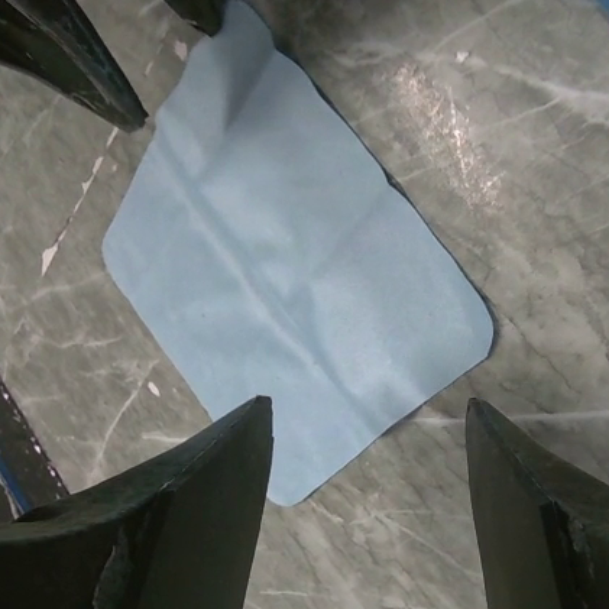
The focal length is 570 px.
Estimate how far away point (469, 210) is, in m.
0.155
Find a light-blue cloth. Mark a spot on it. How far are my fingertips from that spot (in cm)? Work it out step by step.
Where the fingertips would meet: pixel (366, 414), depth ≈ 14.9 cm
Light-blue cloth: pixel (278, 268), depth ≈ 19.7 cm
Ahead = object depth − fingertip depth = 19.7 − 14.9 = 4.8 cm
Right of the fingertips ≈ -3.2 cm
Down from the fingertips ≈ -4.5 cm
Total distance = √(ahead² + right² + down²) = √(4.8² + (-3.2)² + (-4.5)²) = 7.3 cm
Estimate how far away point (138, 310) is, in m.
0.248
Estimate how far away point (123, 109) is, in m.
0.155
